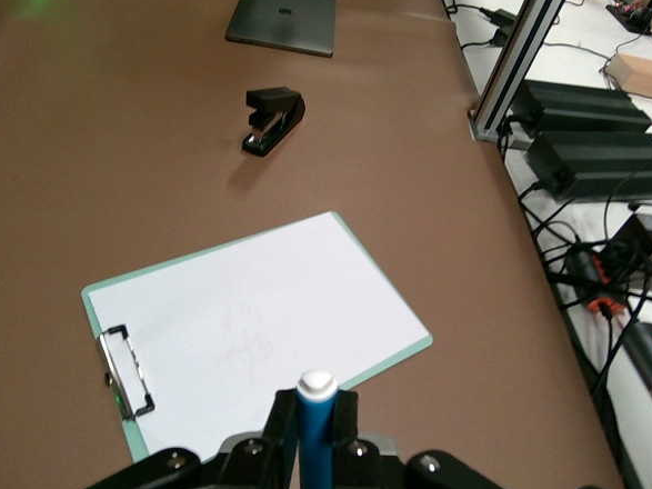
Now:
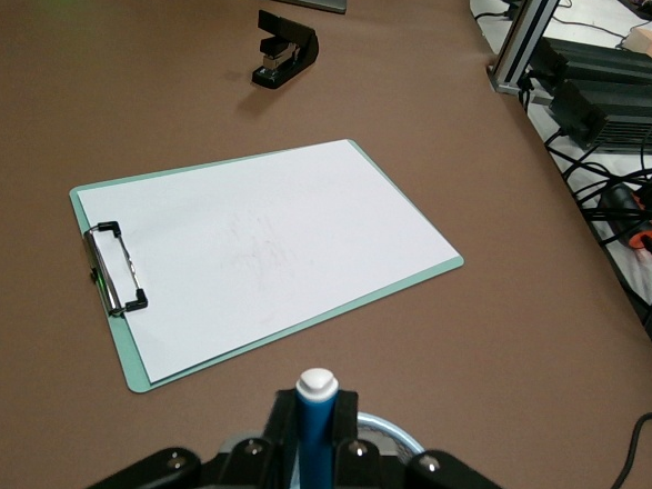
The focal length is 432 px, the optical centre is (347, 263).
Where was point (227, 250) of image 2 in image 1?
[222, 345]
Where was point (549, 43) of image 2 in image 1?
[528, 87]
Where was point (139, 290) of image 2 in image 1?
[147, 395]
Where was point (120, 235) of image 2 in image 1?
[128, 337]
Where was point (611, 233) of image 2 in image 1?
[573, 297]
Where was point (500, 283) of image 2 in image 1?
[464, 362]
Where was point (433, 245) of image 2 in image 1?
[406, 324]
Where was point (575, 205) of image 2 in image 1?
[542, 268]
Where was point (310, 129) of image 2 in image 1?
[296, 202]
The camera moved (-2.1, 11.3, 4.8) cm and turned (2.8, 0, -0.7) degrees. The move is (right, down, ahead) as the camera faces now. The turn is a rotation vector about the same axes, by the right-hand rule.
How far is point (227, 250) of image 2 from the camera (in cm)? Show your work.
Match in image 1: (222, 345)
Lens distortion: small
Corrected for the turn = (222, 345) rotated by (-2.8, 0, 0.7) degrees = (220, 366)
Parallax in y = 366 - 250 = 116 px
Pixels from centre = 366 - 263 = 103 px
Depth = (focal length · move down - pixels from centre · move ahead) / parallax = (432 · 11.3 - 103 · 4.8) / 116 = (4881.6 - 494.4) / 116 = 4387.2 / 116 = 37.8 cm
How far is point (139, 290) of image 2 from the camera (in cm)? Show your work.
Match in image 1: (147, 395)
Lens distortion: small
Corrected for the turn = (147, 395) rotated by (-2.8, 0, 0.7) degrees = (142, 416)
Parallax in y = 416 - 290 = 126 px
Pixels from centre = 416 - 263 = 153 px
Depth = (focal length · move down - pixels from centre · move ahead) / parallax = (432 · 11.3 - 153 · 4.8) / 126 = (4881.6 - 734.4) / 126 = 4147.2 / 126 = 32.9 cm
